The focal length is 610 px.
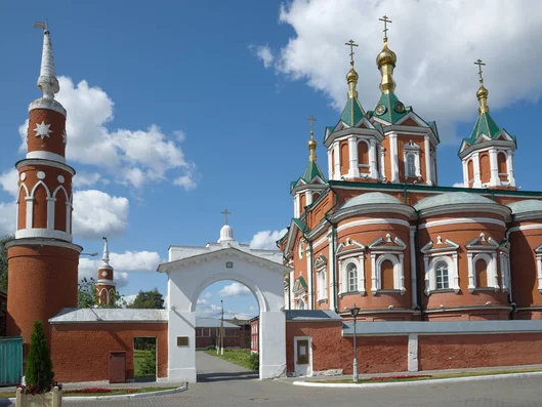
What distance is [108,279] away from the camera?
60608 mm

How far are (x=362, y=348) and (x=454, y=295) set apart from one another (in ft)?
25.8

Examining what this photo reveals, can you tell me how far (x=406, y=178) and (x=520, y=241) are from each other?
7642 millimetres

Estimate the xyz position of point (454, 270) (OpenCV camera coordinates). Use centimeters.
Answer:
(899, 327, 2972)

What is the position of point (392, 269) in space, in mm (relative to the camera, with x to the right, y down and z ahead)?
(5959, 3204, 29664)

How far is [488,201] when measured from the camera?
3058 centimetres

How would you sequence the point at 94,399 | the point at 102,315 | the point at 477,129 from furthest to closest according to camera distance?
the point at 477,129 > the point at 102,315 > the point at 94,399

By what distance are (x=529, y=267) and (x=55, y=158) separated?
2419 centimetres

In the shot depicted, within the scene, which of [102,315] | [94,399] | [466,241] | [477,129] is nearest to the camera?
[94,399]

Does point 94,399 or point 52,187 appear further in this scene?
point 52,187

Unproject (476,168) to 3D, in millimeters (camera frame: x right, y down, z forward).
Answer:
(13005, -2199, 38244)

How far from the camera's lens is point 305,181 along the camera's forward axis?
49301mm

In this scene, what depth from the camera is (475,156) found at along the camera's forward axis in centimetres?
3834

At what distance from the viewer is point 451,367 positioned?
969 inches

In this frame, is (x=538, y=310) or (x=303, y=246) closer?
(x=538, y=310)

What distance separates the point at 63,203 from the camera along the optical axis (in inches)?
943

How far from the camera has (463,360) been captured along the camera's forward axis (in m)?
24.7

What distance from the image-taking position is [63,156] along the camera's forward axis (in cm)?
2451

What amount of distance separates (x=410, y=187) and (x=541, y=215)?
7.09 m

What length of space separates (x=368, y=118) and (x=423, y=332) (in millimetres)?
16199

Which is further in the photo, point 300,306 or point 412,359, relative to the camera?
point 300,306

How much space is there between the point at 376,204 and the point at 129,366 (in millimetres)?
14047

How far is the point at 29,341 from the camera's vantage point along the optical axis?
21.8 m
